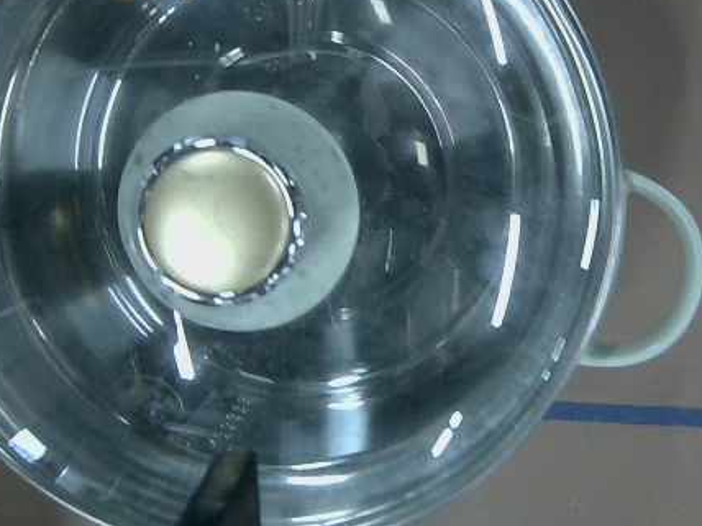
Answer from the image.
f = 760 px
**Question:** the 3d offset from hand to the lid located at (261,179) in hand frame
(in cm) Count left and up and forward as positive.
**Answer:** 5.5, 5.8, 4.2

